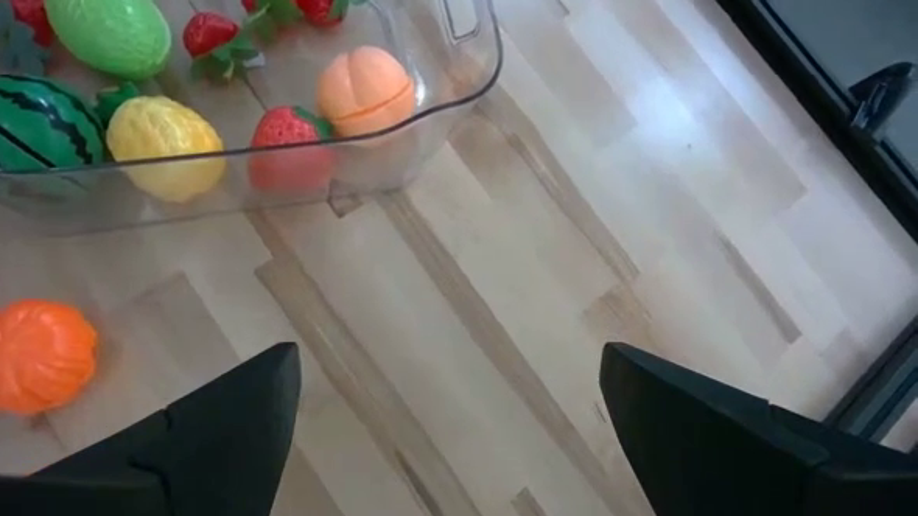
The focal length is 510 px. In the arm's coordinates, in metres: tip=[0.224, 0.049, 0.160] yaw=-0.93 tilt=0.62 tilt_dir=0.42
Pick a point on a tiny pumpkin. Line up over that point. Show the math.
Tiny pumpkin: pixel (27, 352)
Where the gripper would land: (389, 389)
Error right in the picture ~ -0.160 m
Error up in the picture ~ 0.012 m
Picture right, in the arm's axes = (cos(yaw), sin(yaw)) = (cos(-0.93), sin(-0.93)) = (0.598, -0.802)
Picture up, in the arm's axes = (-sin(yaw), cos(yaw)) = (0.802, 0.598)
Move = error right * picture right + error up * picture up = -0.160 * (0.598, -0.802) + 0.012 * (0.802, 0.598) = (-0.086, 0.135) m
Goal = tip + move = (0.224, 0.049) + (-0.086, 0.135) = (0.138, 0.184) m
Length of the move = sqrt((-0.086)**2 + 0.135**2) = 0.160 m
Lined up before the move (within 0.02 m)? 0.160 >= 0.02, so no
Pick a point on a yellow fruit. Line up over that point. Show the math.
Yellow fruit: pixel (159, 129)
Where the gripper would land: (389, 389)
Error right in the picture ~ -0.115 m
Error up in the picture ~ 0.117 m
Picture right, in the arm's axes = (cos(yaw), sin(yaw)) = (cos(-0.93), sin(-0.93)) = (0.598, -0.802)
Picture up, in the arm's axes = (-sin(yaw), cos(yaw)) = (0.802, 0.598)
Move = error right * picture right + error up * picture up = -0.115 * (0.598, -0.802) + 0.117 * (0.802, 0.598) = (0.025, 0.162) m
Goal = tip + move = (0.224, 0.049) + (0.025, 0.162) = (0.249, 0.211) m
Length of the move = sqrt(0.025**2 + 0.162**2) = 0.164 m
Lined up before the move (within 0.02 m)? 0.164 >= 0.02, so no
